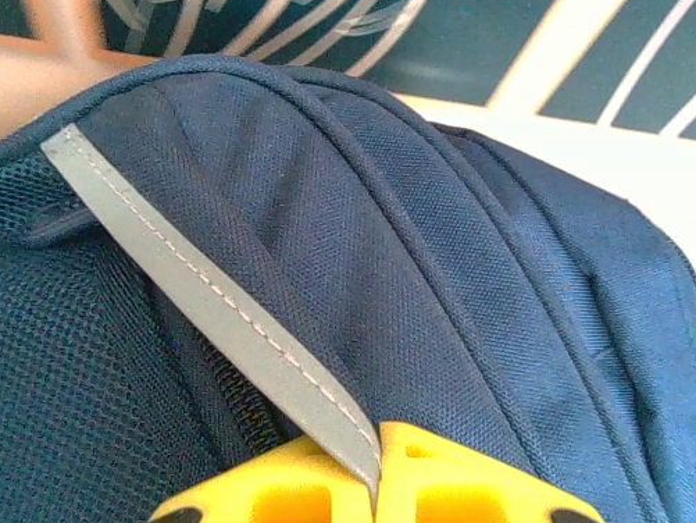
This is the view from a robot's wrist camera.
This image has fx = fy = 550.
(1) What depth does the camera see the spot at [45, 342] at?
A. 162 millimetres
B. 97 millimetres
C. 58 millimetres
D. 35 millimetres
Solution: B
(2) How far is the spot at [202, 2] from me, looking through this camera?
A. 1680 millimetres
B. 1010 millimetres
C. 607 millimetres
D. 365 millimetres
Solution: D
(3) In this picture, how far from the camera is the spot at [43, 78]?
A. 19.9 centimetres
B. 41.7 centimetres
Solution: B
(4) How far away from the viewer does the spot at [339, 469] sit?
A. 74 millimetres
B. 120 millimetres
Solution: A
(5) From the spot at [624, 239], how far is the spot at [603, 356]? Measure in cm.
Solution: 3.0 centimetres
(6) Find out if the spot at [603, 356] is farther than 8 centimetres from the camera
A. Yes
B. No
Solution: A
